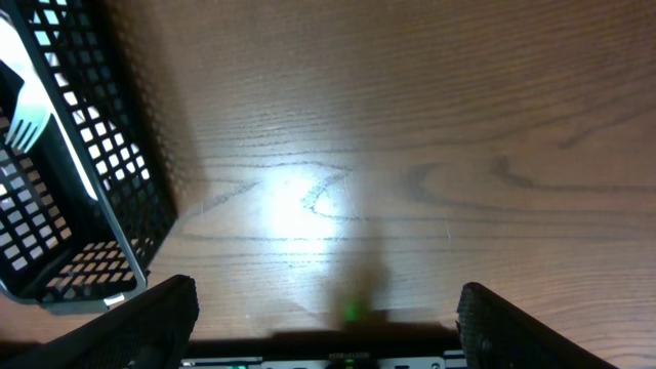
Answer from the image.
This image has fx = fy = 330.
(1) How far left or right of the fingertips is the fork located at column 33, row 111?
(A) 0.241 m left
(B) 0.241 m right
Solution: (A) 0.241 m left
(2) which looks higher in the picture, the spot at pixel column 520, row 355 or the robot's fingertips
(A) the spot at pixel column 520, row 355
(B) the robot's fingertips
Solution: (B) the robot's fingertips
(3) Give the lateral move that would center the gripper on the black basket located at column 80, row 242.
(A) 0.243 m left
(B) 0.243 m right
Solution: (A) 0.243 m left
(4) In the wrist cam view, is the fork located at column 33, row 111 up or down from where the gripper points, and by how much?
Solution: 0.012 m up
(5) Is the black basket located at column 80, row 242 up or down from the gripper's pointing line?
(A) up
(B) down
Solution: (B) down
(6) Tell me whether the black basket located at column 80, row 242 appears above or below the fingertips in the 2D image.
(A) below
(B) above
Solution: (B) above
